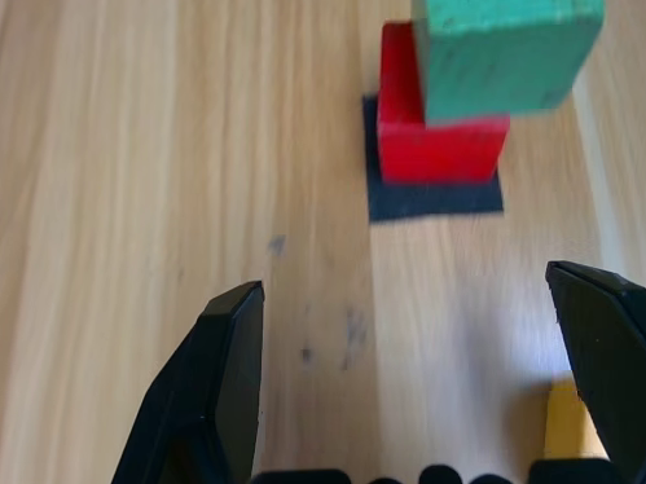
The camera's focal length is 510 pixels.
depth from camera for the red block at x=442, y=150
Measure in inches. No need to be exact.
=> 7 inches.
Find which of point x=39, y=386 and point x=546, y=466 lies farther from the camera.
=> Point x=39, y=386.
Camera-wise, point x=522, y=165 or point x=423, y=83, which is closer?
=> Point x=423, y=83.
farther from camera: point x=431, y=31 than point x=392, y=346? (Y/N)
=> N.
